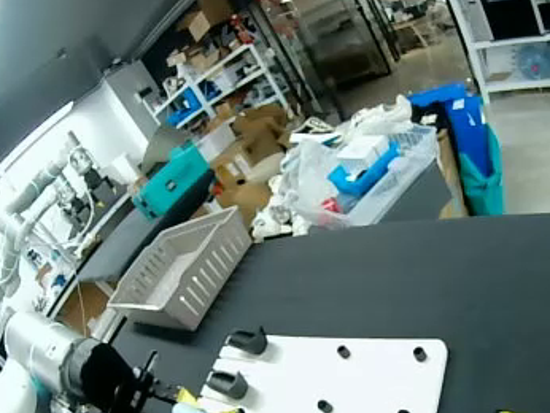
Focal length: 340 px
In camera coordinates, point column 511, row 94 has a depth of 95.9 in.
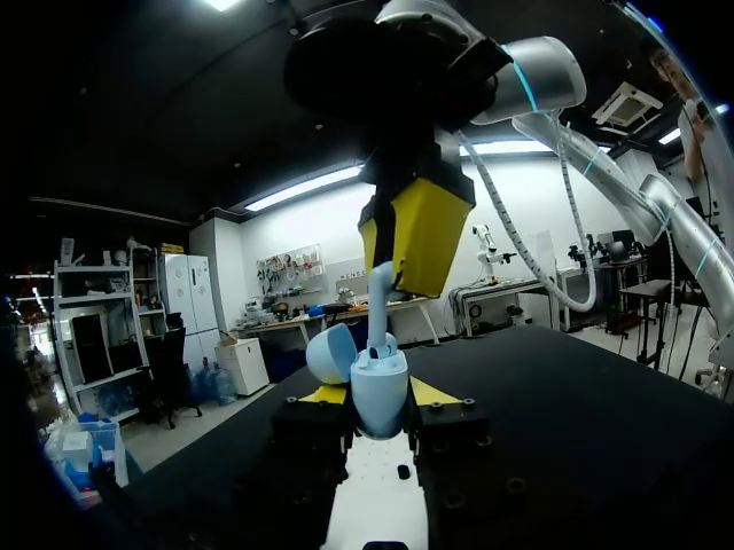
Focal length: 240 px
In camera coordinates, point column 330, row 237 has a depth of 130.3 in.
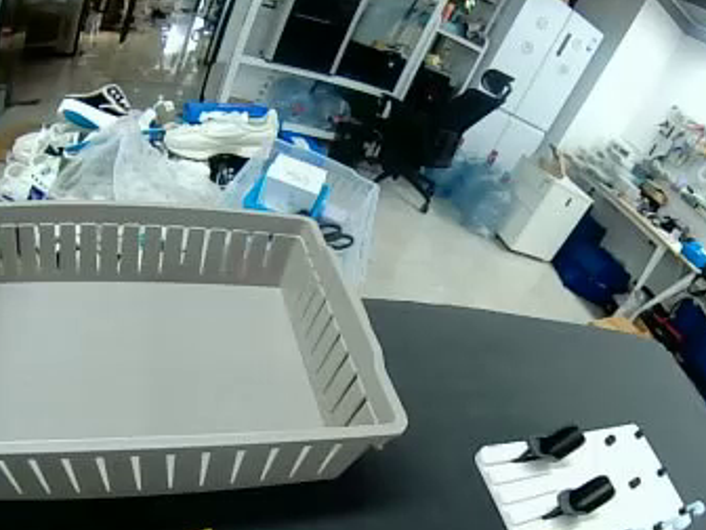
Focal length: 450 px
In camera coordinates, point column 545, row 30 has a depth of 112.9 in.
